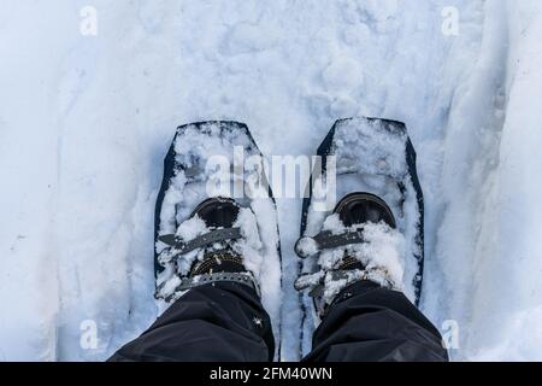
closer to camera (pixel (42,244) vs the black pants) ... the black pants
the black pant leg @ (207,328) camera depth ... 1.2 m
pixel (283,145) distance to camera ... 1.5 m
